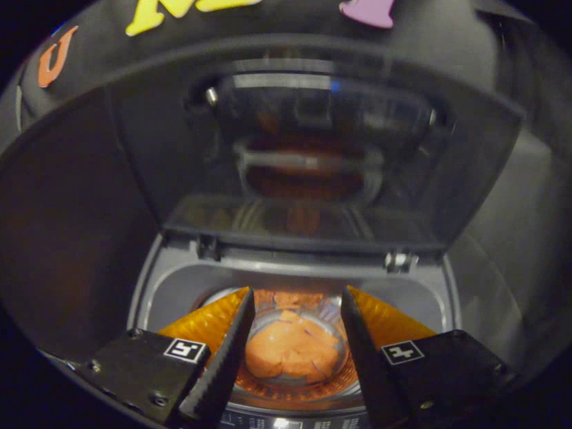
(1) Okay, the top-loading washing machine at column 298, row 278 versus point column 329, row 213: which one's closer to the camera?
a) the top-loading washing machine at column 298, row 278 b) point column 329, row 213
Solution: b
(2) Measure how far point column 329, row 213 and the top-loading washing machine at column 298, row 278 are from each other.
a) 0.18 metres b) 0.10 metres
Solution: b
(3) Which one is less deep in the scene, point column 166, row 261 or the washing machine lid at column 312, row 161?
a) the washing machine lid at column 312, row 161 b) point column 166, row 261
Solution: a
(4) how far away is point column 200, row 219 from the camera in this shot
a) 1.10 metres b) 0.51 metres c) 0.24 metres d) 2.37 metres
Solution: c
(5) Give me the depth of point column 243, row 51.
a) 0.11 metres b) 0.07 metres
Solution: a
